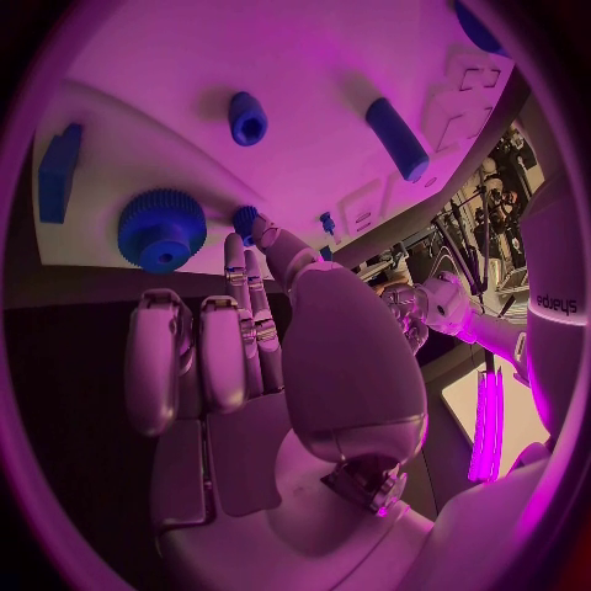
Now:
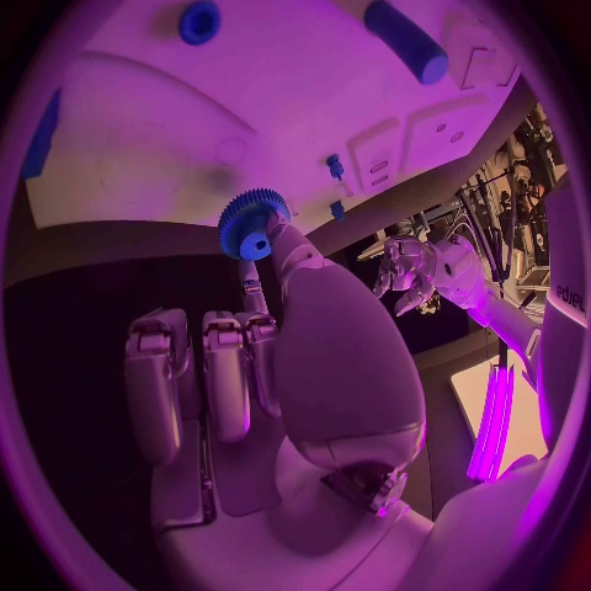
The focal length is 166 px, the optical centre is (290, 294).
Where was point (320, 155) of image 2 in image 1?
[315, 214]
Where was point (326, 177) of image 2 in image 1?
[319, 230]
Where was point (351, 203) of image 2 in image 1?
[338, 246]
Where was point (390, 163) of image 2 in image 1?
[373, 213]
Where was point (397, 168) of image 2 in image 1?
[378, 214]
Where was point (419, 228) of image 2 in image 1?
[398, 255]
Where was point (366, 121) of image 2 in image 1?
[355, 185]
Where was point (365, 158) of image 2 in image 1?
[352, 213]
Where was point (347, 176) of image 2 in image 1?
[337, 229]
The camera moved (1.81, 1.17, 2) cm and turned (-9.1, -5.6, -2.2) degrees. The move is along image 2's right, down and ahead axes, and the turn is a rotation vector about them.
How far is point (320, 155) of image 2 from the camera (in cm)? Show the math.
Same point in image 1: (315, 214)
Lens distortion: too large to triangulate
Depth by eye ≈ 13.8 cm
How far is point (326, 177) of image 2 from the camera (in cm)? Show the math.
Same point in image 1: (319, 230)
Lens distortion: too large to triangulate
Depth by eye ≈ 17.8 cm
